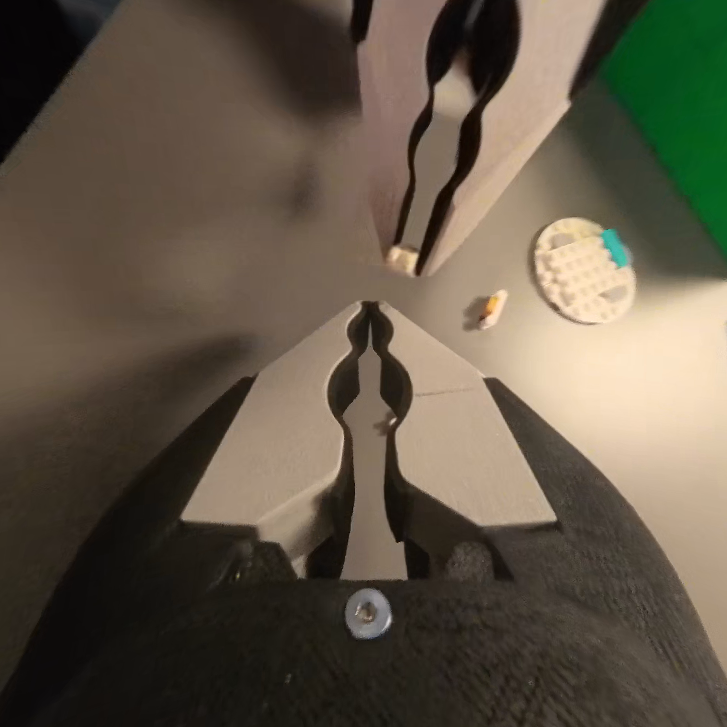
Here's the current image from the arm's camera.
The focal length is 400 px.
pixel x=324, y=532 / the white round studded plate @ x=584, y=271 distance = 20.6 cm
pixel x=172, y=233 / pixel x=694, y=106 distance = 30.3 cm
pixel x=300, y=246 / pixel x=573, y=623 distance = 17.1 cm
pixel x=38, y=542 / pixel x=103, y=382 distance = 5.6 cm
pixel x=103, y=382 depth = 15.6 cm
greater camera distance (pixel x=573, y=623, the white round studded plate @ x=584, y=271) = The white round studded plate @ x=584, y=271
